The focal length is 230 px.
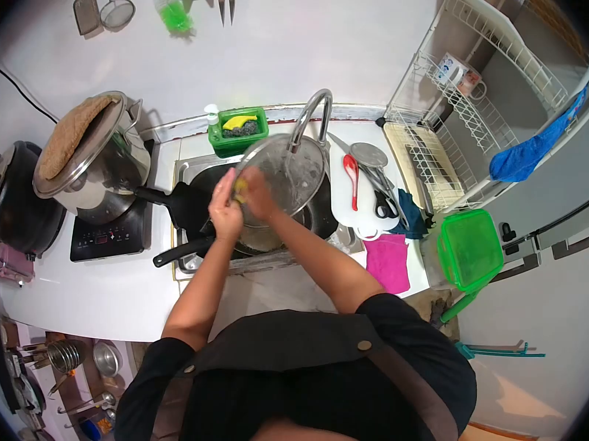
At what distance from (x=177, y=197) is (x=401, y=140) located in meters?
0.731

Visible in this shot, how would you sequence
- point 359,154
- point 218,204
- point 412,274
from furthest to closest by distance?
point 359,154, point 412,274, point 218,204

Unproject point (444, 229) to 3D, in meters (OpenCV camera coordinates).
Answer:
(0.334, 0.018, 0.423)

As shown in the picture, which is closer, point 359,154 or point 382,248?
point 382,248

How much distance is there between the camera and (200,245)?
53.2 centimetres

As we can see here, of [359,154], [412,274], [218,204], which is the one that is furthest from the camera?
[359,154]

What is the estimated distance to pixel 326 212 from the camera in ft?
2.291

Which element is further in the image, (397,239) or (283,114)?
(283,114)

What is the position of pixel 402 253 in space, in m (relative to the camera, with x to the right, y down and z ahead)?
(0.284, 0.087, 0.538)

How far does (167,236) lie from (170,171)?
19.7 cm

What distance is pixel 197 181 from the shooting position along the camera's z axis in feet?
1.892

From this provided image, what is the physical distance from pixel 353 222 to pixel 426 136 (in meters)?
0.525

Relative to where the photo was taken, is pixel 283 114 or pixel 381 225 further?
pixel 283 114

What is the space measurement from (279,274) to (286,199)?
197 millimetres

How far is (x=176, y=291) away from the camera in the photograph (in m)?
0.442

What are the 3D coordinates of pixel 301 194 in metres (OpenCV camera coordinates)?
(0.018, -0.067, 0.583)

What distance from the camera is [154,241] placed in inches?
19.36

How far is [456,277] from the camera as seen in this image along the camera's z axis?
386 mm

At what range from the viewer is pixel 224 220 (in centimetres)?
40.7

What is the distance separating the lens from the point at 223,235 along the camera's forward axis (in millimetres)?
406

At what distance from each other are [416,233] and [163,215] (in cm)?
68.1

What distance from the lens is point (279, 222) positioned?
0.448 meters

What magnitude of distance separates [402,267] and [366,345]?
369 mm
